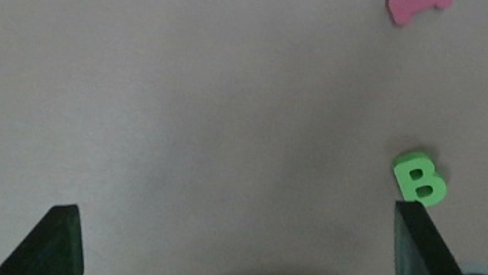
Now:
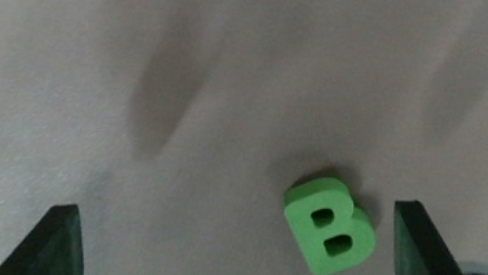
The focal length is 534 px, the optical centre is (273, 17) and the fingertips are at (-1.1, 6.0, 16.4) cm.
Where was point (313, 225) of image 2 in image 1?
[410, 178]
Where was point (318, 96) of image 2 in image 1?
[416, 104]
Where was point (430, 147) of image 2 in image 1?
[479, 138]
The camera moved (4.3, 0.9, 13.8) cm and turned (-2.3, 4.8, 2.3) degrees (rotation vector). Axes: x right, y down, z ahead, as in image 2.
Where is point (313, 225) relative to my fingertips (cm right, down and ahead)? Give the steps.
Match in image 1: (410, 178)
Lens distortion: small
With the camera's turn undone = (410, 178) rotated by (2.3, -4.8, -2.3) degrees = (368, 148)
Shift in y = 148 − 225 = -77 px
Pixels from centre = 148 − 17 = 131 px
Depth = (focal length × move down − pixels from centre × move ahead) / shift = (534 × 0.9 − 131 × 13.8) / (-77) = (480.6 − 1807.8) / (-77) = -1327.2 / (-77) = 17.2 cm
Right of the camera = (x − centre x) × depth / focal length = (313 − 273) × 17.2 / 534 = 1.3 cm
Down from the camera = (y − centre y) × depth / focal length = (225 − 17) × 17.2 / 534 = 6.7 cm
Offset = (right, down, depth) − fingertips = (1.3, 6.7, 17.2) − (-1.1, 6.0, 16.4) = (2.4, 0.7, 0.8) cm
Is that point where the fingertips would close? maybe
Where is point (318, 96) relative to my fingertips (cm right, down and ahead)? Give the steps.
Match in image 1: (416, 104)
Lens distortion: small
With the camera's turn undone = (416, 104) rotated by (2.3, -4.8, -2.3) degrees = (371, 76)
Shift in x = 371 − 318 = 53 px
Pixels from centre = 371 − 273 = 98 px
Depth = (focal length × move right − pixels from centre × move ahead) / shift = (534 × 4.3 − 98 × 13.8) / 53 = (2296.2 − 1352.4) / 53 = 943.8 / 53 = 17.8 cm
Right of the camera = (x − centre x) × depth / focal length = (318 − 273) × 17.8 / 534 = 1.5 cm
Down from the camera = (y − centre y) × depth / focal length = (96 − 17) × 17.8 / 534 = 2.6 cm
Offset = (right, down, depth) − fingertips = (1.5, 2.6, 17.8) − (-1.1, 6.0, 16.4) = (2.6, -3.4, 1.4) cm
Is that point where the fingertips would close? no
